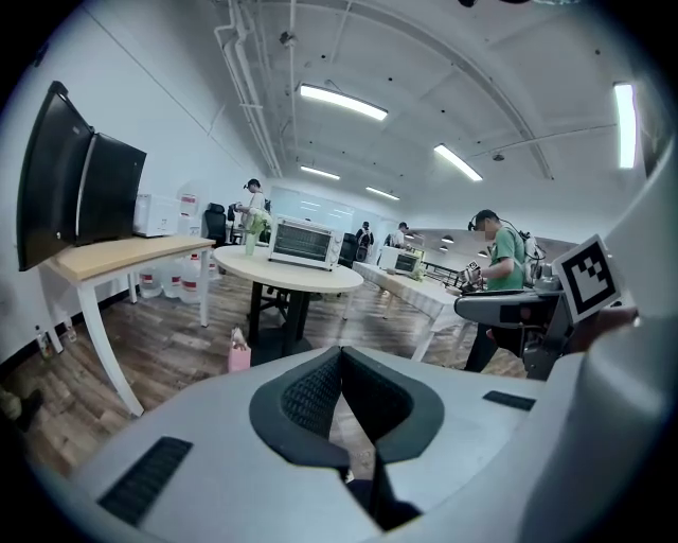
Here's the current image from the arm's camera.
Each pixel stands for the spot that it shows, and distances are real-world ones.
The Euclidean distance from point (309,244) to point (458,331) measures 3.73 m.
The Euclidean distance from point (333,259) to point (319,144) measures 5.89 m.
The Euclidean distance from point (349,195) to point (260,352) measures 6.78 m.
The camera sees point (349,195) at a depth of 6.62 m.
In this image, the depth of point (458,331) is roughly 2.98 m.
